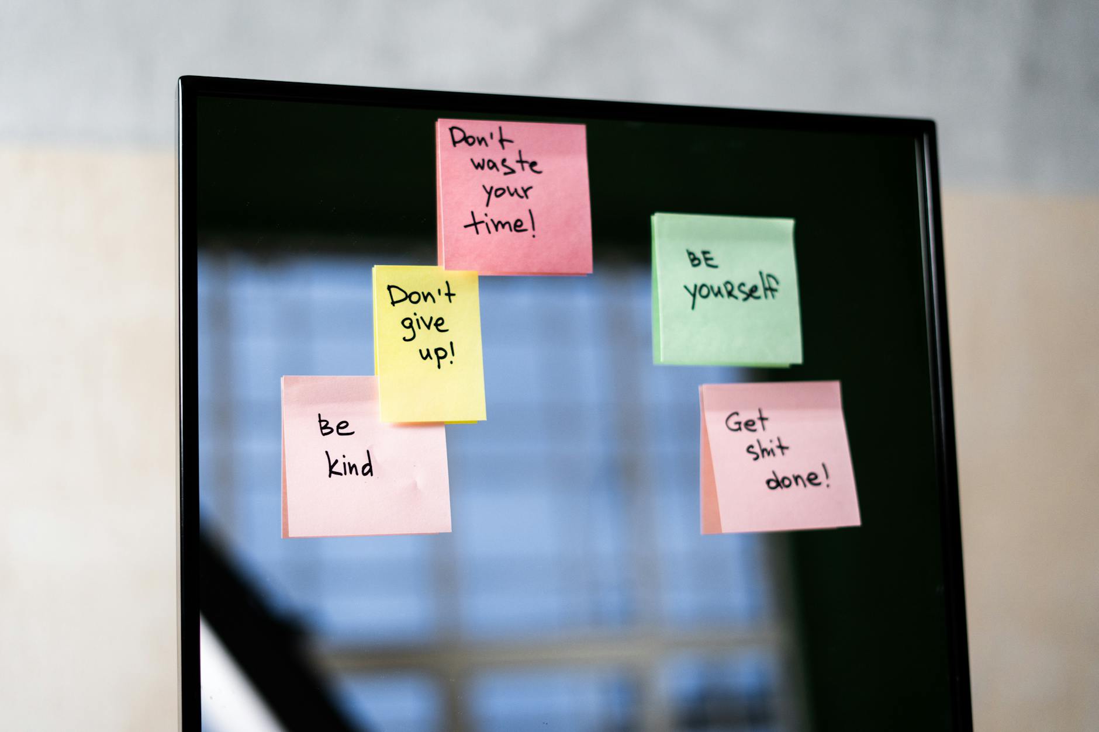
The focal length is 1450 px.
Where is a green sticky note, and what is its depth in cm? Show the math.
Position in the image: (724, 291)
Edges: (674, 213), (774, 366)
Size in the image = sqrt((774 - 674)^2 + (366 - 213)^2) = 183 px
True size ≈ 9.0 cm
Depth = focal length * true size / size in the image = 1450 * 9.0 / 183 = 71.3 cm
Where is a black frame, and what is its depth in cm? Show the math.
Position in the image: (567, 109)
Edges: (183, 274), (946, 340)
Size in the image = sqrt((946 - 183)^2 + (340 - 274)^2) = 766 px
True size ≈ 37.7 cm
Depth = focal length * true size / size in the image = 1450 * 37.7 / 766 = 71.4 cm
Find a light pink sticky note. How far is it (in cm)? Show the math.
Position in the image: (357, 464)
Edges: (283, 409), (449, 528)
Size in the image = sqrt((449 - 283)^2 + (528 - 409)^2) = 204 px
True size ≈ 9.4 cm
Depth = focal length * true size / size in the image = 1450 * 9.4 / 204 = 66.8 cm
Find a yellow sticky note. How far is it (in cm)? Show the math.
Position in the image: (428, 344)
Edges: (418, 267), (438, 421)
Size in the image = sqrt((438 - 418)^2 + (421 - 267)^2) = 155 px
True size ≈ 7.2 cm
Depth = focal length * true size / size in the image = 1450 * 7.2 / 155 = 67.4 cm
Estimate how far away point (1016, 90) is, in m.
0.862
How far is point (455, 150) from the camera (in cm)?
69.0
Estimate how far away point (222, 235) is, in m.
0.668
